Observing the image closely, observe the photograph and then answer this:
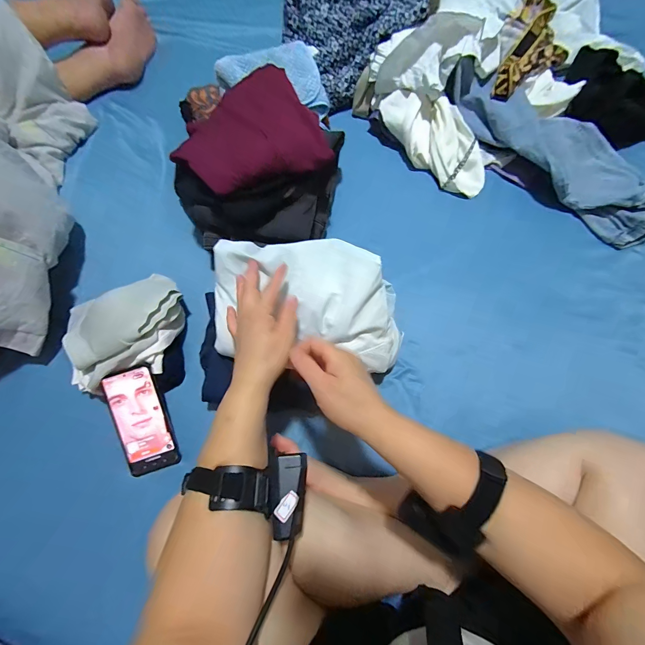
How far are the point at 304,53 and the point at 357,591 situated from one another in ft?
2.737

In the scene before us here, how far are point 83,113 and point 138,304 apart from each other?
0.509 meters

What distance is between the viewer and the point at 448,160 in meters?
0.600

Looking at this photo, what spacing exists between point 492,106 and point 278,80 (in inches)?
16.61

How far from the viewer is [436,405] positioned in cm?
51.6

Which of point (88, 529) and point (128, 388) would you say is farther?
point (88, 529)

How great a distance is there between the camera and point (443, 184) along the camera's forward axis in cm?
61.3

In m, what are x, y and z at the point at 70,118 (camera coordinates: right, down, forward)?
(-0.555, -0.449, 0.666)

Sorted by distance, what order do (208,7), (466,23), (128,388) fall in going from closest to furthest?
(128,388) < (466,23) < (208,7)

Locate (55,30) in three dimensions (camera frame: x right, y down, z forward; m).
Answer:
(-0.522, -0.572, 0.593)

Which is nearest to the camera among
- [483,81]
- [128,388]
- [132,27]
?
[128,388]

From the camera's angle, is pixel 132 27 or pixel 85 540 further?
pixel 132 27

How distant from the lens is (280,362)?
333 millimetres

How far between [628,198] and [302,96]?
61.7cm

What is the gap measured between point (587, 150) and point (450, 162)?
10.18 inches

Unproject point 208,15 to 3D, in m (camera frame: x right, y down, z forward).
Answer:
(-0.329, -0.884, 0.871)

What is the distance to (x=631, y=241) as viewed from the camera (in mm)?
561

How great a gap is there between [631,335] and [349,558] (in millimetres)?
617

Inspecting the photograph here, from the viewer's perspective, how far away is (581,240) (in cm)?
59.6

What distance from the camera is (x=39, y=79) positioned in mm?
617

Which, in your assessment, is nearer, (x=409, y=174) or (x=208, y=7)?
(x=409, y=174)

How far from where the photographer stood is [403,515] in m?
0.318

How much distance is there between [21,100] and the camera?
644 mm
